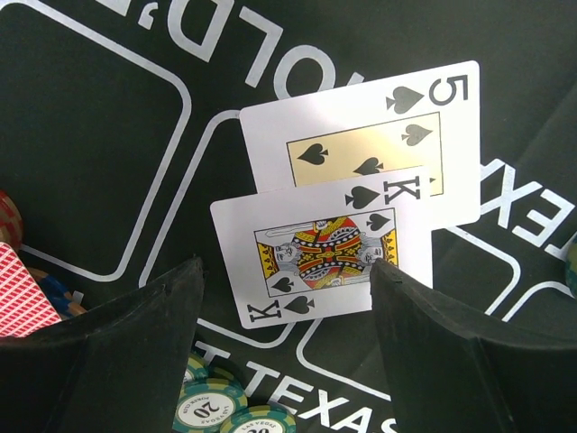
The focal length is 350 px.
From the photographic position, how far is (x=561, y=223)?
5.83 inches

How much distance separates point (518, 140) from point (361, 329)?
0.103 meters

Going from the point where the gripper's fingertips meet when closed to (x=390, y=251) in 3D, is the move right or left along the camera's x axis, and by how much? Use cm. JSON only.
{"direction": "right", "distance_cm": 4.5}

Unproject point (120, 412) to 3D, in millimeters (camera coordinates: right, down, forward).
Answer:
(-37, 42, 76)

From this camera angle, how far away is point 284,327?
0.165m

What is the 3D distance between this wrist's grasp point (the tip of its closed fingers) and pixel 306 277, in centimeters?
1.2

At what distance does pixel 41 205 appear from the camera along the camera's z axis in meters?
0.141

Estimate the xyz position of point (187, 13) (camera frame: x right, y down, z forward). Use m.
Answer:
(-0.034, -0.069, 0.118)

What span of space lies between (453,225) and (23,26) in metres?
0.174

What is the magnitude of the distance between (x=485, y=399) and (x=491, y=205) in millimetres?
103

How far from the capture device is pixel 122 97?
127mm

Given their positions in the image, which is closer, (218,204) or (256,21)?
(256,21)

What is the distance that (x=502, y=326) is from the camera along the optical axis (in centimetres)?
8.0

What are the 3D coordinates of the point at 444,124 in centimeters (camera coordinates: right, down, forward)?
(5.8, -3.6, 13.2)

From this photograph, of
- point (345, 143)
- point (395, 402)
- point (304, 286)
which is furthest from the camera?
point (304, 286)

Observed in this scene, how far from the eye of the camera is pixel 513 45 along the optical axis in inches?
4.84

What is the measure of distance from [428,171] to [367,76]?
44 mm

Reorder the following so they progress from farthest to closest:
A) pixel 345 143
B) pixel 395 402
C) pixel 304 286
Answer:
pixel 304 286 → pixel 345 143 → pixel 395 402

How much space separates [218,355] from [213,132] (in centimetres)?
10.6

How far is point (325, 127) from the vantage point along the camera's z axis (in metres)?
0.132

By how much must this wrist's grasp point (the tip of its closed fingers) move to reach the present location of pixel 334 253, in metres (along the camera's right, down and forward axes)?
(0.021, -0.005, 0.002)

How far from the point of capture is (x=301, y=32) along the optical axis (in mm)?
120

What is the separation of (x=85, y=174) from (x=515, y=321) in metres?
0.201

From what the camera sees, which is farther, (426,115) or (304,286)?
(304,286)

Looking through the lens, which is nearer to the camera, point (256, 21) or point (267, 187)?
point (256, 21)

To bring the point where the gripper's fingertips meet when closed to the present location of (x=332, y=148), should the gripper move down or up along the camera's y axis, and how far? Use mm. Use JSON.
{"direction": "up", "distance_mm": 47}

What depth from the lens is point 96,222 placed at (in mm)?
144
